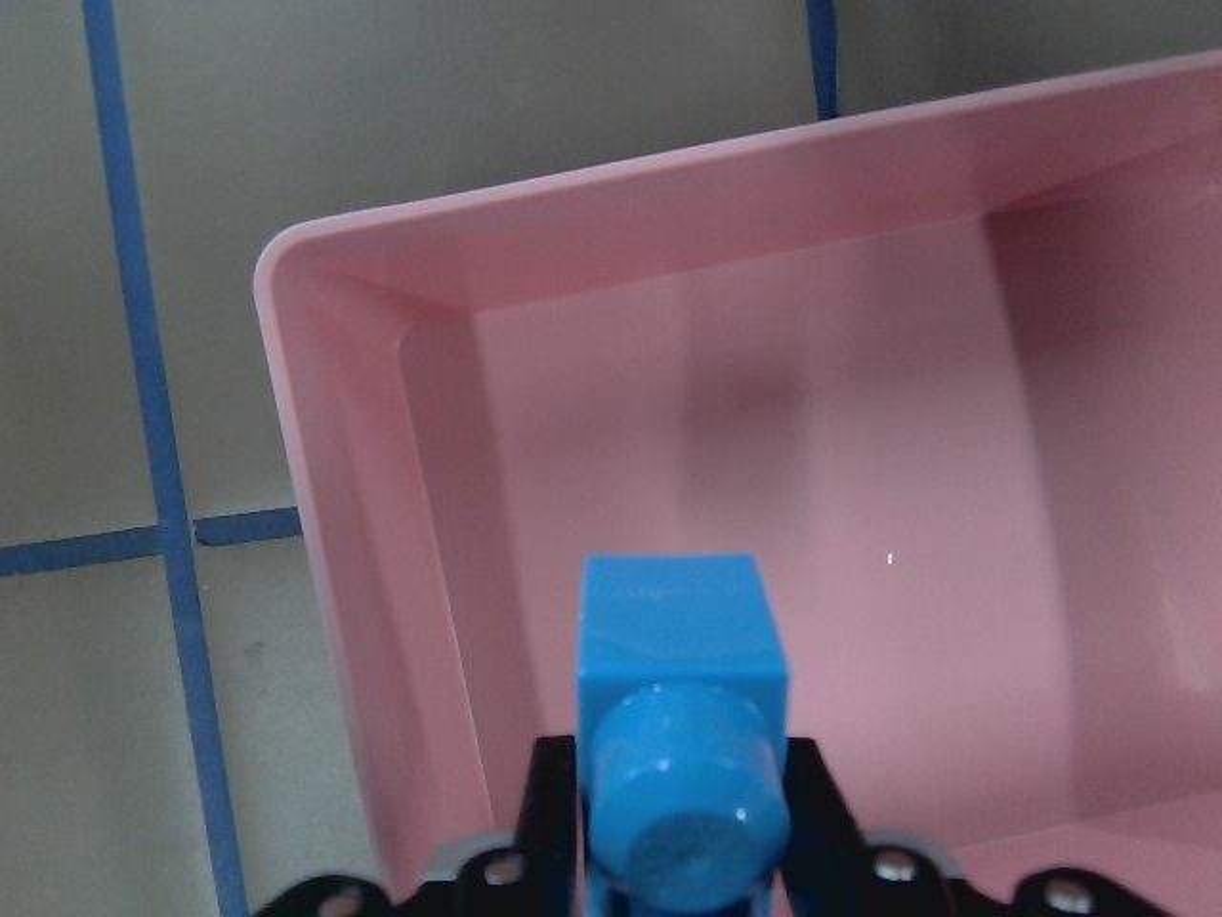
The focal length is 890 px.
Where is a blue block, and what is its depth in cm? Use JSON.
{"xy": [680, 667], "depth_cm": 13.5}
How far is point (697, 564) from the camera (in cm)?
16.4
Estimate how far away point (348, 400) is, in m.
0.246
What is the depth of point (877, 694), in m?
0.314
